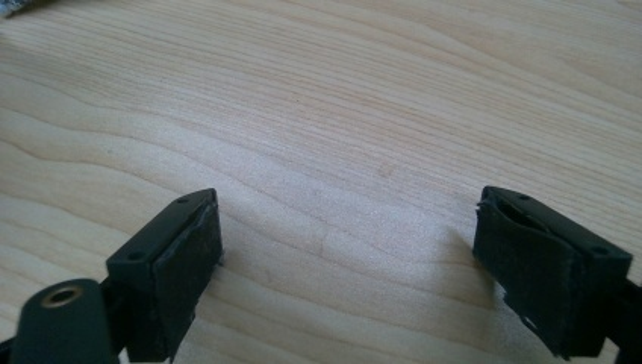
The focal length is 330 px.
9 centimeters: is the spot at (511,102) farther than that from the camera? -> yes
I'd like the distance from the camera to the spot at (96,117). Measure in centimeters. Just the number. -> 12.8
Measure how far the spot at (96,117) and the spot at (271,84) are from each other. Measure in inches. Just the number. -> 2.8
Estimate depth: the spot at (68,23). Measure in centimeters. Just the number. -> 15.6
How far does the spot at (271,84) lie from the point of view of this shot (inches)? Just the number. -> 5.4
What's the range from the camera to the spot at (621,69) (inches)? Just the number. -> 5.7
